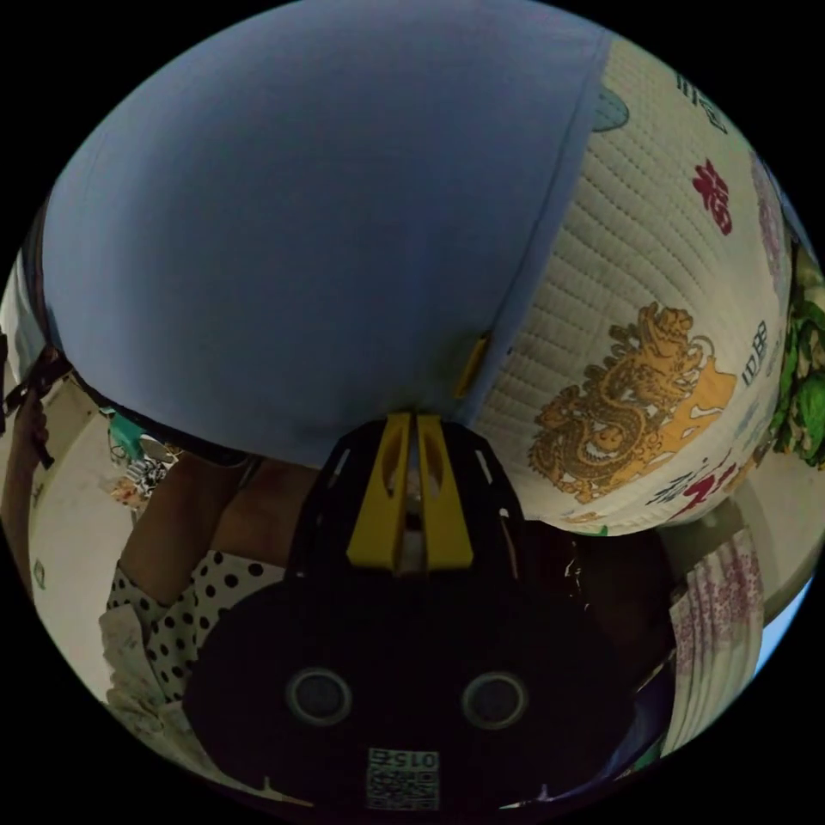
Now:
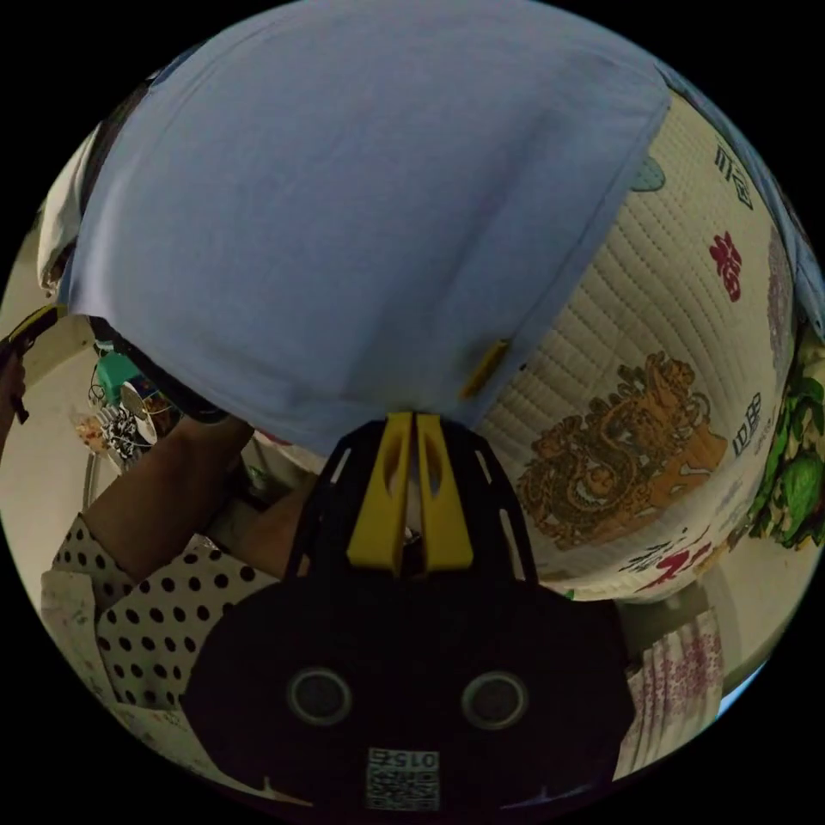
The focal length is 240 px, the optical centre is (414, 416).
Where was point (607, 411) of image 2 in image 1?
[604, 374]
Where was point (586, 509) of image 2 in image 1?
[598, 464]
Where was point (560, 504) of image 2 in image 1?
[573, 464]
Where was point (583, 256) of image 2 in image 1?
[552, 227]
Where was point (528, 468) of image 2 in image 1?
[537, 439]
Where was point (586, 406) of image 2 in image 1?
[581, 375]
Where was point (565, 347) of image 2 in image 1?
[550, 322]
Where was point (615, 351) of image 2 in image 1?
[604, 313]
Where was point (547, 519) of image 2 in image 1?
[563, 478]
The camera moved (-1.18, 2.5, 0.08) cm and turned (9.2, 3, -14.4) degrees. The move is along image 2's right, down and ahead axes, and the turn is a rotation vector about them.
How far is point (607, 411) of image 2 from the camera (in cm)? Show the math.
Same point in image 1: (604, 374)
Lens distortion: too large to triangulate
Depth: about 11.9 cm
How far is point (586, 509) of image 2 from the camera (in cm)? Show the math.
Same point in image 1: (598, 464)
Lens distortion: too large to triangulate
Depth: about 15.1 cm
